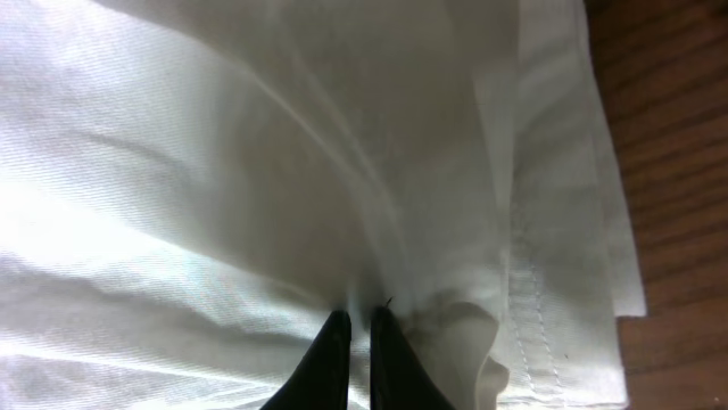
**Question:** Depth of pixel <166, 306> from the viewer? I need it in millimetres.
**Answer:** 101 millimetres

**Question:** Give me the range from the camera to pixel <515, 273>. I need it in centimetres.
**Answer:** 8.5 centimetres

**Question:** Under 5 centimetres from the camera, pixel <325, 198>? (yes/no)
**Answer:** no

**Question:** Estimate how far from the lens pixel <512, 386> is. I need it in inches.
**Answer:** 3.9 inches

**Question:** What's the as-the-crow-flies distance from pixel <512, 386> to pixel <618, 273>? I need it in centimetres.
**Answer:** 4.0 centimetres

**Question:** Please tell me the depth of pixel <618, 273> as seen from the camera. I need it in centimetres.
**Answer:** 8.3 centimetres

